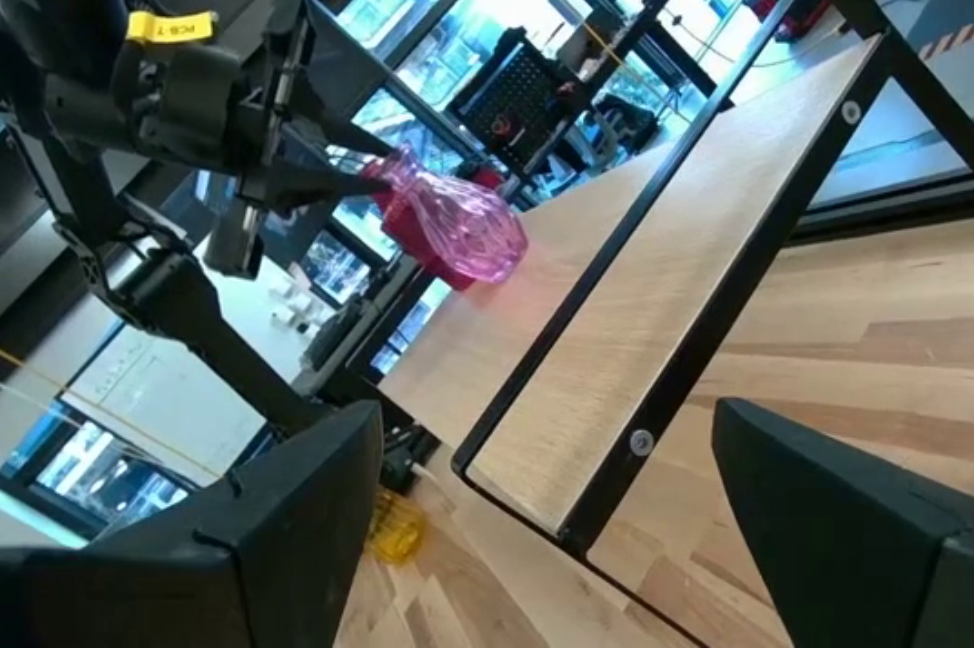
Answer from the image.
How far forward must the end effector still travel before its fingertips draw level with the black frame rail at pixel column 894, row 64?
13.7 cm.
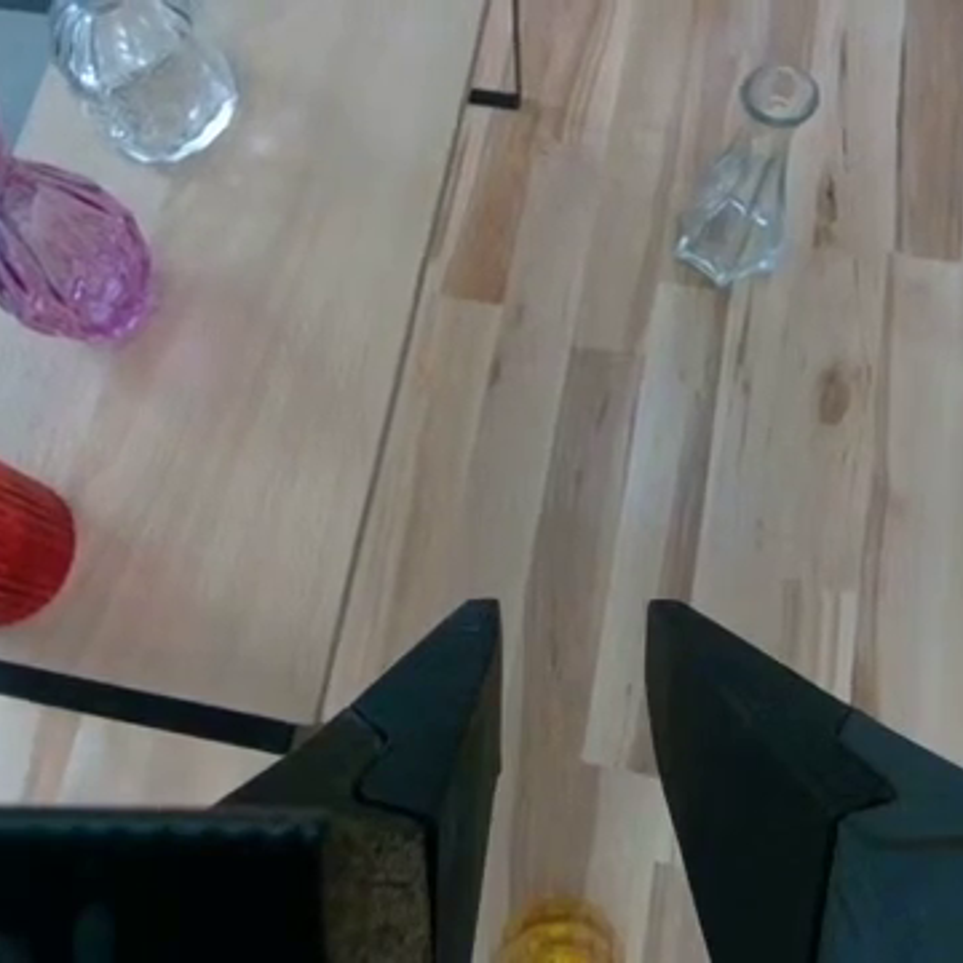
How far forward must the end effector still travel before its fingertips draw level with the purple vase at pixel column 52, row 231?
21.8 cm.
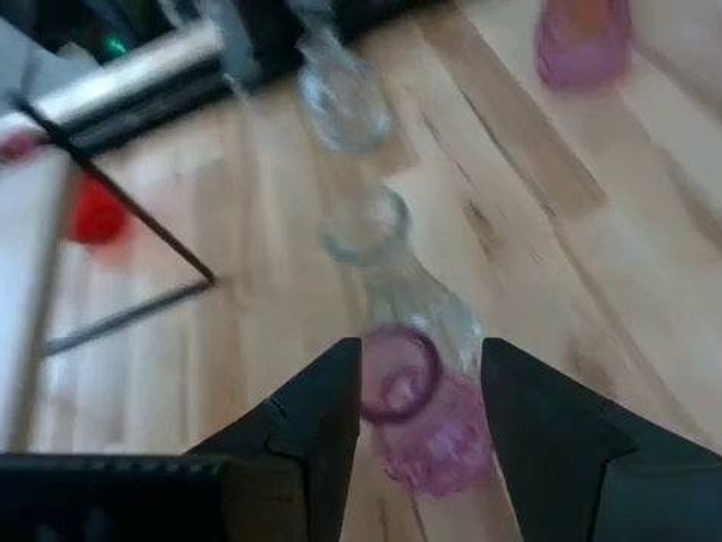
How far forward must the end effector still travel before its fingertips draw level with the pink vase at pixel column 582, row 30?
28.7 cm.
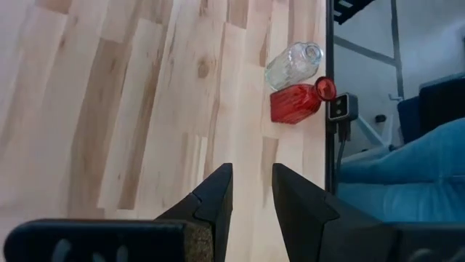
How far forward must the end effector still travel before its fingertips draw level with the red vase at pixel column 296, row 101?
25.9 cm.
